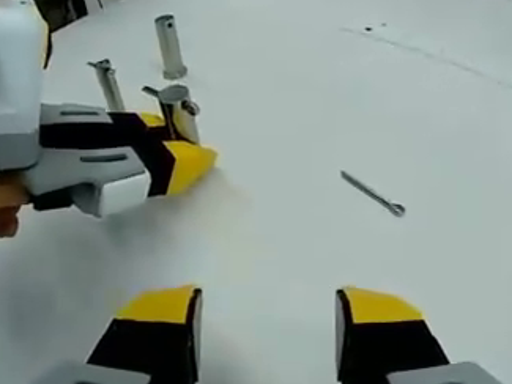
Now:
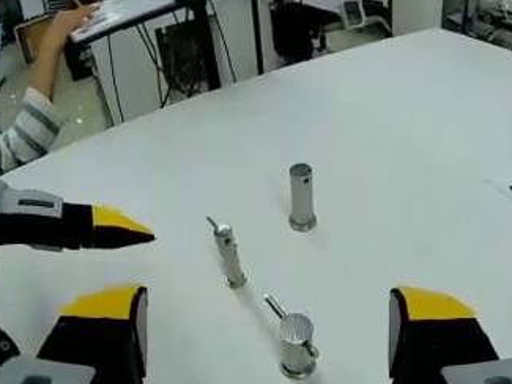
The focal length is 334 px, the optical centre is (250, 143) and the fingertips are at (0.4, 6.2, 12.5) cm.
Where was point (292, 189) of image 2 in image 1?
[161, 47]
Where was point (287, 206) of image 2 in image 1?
[160, 65]
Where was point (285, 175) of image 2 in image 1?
[153, 32]
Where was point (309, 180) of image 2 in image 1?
[172, 25]
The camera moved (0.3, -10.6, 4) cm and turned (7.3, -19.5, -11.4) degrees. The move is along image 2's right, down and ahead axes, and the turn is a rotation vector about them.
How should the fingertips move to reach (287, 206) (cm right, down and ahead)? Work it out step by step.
Same point in image 1: (160, 65)
Lens distortion: small
With the camera's turn undone = (160, 65) rotated by (-7.3, 19.5, 11.4) degrees = (288, 106)
Disparity in y = 106 - 206 = -100 px
Pixels from centre = 106 - 143 = -37 px
Depth = (focal length × move down - pixels from centre × move ahead) / disparity = (334 × (-10.6) - (-37) × 4) / (-100) = (-3540.4 - (-148)) / (-100) = -3392.4 / (-100) = 33.9 cm
Right of the camera = (x - centre x) × depth / focal length = (287 - 250) × 33.9 / 334 = 3.8 cm
Down from the camera = (y - centre y) × depth / focal length = (206 - 143) × 33.9 / 334 = 6.4 cm
From the fingertips = (right, down, depth) - fingertips = (3.8, 6.4, 33.9) - (0.4, 6.2, 12.5) = (3.4, 0.2, 21.4) cm
If I closed now, would that point be between the fingertips? no
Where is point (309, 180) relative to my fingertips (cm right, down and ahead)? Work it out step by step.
Same point in image 1: (172, 25)
Lens distortion: too large to triangulate
Depth ≈ 27.7 cm
Right of the camera = (x - centre x) × depth / focal length = (309 - 250) × 27.7 / 334 = 4.9 cm
Down from the camera = (y - centre y) × depth / focal length = (180 - 143) × 27.7 / 334 = 3.1 cm
From the fingertips = (right, down, depth) - fingertips = (4.9, 3.1, 27.7) - (0.4, 6.2, 12.5) = (4.5, -3.1, 15.2) cm
If I closed now, would that point be between the fingertips? no
